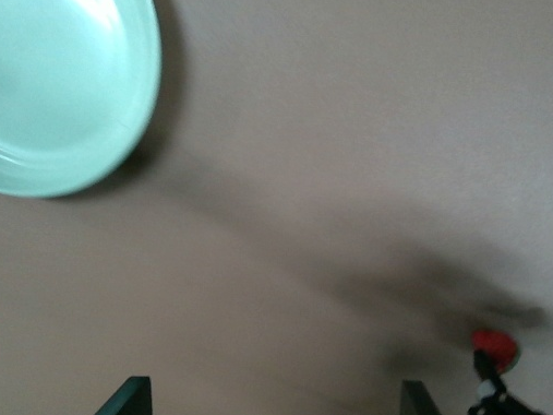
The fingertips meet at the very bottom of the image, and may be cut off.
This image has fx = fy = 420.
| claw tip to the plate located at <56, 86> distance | 265 mm |
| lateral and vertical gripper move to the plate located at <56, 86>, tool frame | 161 mm left; 159 mm up |
